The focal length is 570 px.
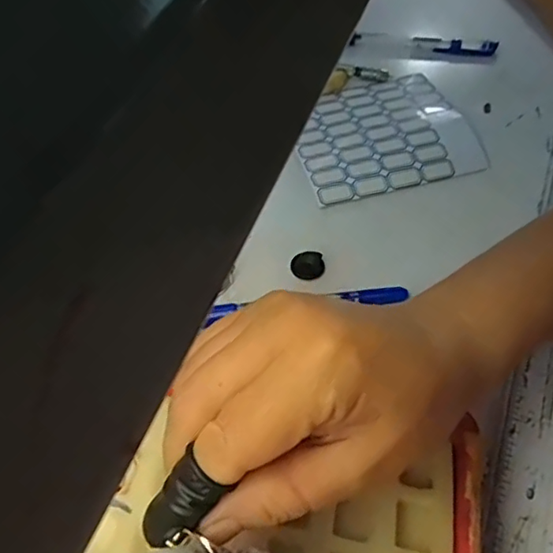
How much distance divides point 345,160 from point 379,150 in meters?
0.024

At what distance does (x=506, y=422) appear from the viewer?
276mm

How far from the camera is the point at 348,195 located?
0.356m

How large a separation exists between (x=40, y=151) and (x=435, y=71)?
1.057 feet

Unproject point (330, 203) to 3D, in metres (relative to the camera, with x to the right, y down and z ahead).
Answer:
(0.034, -0.046, 0.356)

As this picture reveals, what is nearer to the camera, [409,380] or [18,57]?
[409,380]

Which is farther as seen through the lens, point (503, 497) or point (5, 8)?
point (5, 8)

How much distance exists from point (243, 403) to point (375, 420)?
0.140ft

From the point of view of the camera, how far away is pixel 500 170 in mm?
372

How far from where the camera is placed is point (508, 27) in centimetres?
47.3

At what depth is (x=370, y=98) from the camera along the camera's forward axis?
1.337 feet

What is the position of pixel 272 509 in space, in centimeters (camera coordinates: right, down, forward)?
(-0.1, 7.2, 17.9)

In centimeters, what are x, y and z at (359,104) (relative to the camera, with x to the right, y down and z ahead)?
(6.0, -12.3, 40.3)

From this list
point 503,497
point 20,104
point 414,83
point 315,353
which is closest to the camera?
point 315,353

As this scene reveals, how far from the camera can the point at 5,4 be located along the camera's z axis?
429 mm

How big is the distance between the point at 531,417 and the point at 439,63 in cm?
28.2

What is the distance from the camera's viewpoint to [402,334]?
20.2cm

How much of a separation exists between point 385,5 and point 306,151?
30.6cm

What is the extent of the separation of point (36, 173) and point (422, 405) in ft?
1.330

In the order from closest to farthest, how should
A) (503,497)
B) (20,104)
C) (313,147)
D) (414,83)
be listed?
(503,497) → (313,147) → (414,83) → (20,104)

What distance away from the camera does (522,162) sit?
376 millimetres

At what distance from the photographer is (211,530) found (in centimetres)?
17.8

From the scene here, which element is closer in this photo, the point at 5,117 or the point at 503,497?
the point at 503,497
